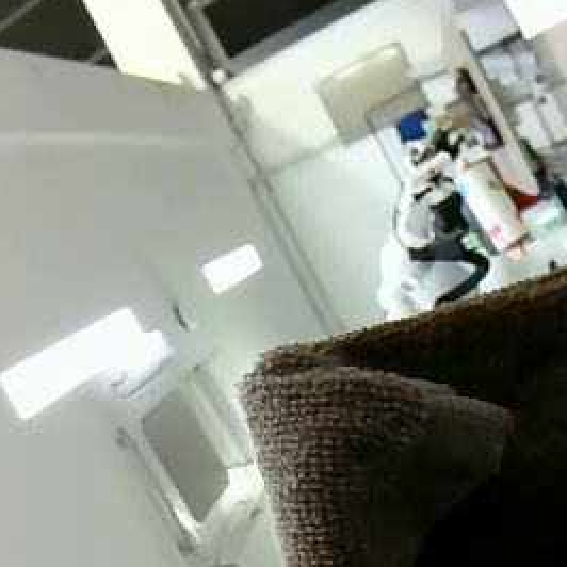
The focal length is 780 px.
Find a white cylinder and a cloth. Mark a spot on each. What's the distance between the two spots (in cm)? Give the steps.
White cylinder: pixel (487, 197), depth ≈ 88.5 cm
Cloth: pixel (499, 446), depth ≈ 11.8 cm
Offset across the image ≈ 27.7 cm
Depth offset = 88.5 - 11.8 = 76.7 cm
Distance = √(offset across the image² + depth offset²) = √(27.7² + 76.7²) = 81.5 cm
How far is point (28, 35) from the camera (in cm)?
561.6
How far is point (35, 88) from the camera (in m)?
3.424
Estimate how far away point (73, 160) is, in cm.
353.0
